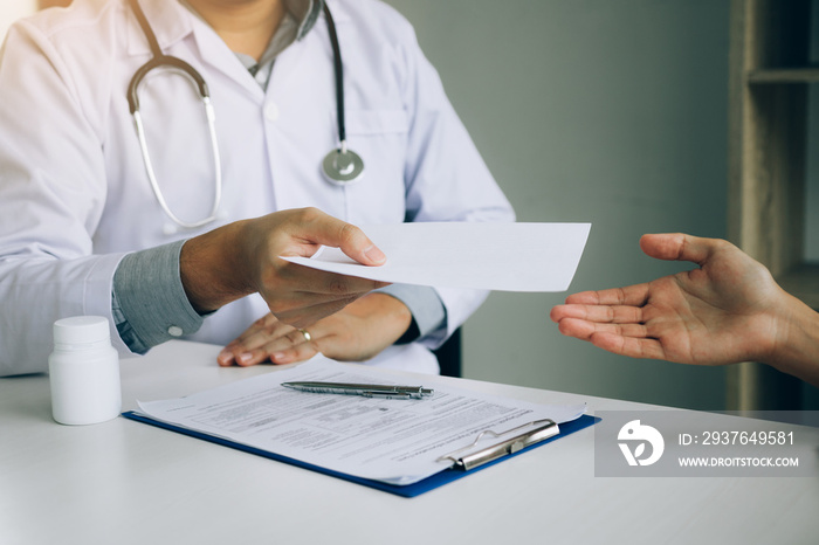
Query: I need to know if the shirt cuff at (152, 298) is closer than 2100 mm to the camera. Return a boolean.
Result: true
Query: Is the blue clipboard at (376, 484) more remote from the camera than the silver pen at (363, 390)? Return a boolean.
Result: false
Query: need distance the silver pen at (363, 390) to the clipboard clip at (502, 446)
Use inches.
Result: roughly 7.0 in
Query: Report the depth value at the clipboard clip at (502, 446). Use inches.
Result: roughly 35.3 in
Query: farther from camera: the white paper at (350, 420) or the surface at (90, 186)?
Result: the surface at (90, 186)
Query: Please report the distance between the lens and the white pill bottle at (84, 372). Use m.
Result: roughly 0.985 m
